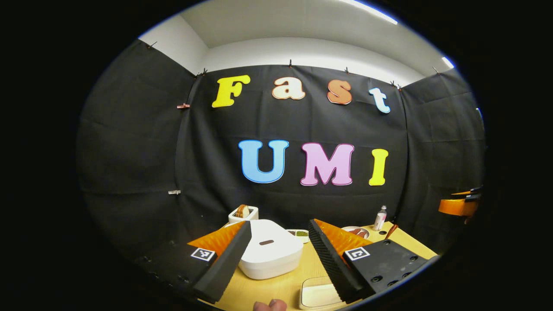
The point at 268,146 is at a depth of 88.7 cm.
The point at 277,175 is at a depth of 87.2 cm.
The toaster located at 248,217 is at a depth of 64.2 cm.
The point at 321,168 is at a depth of 83.3 cm.
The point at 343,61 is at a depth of 89.0 cm.
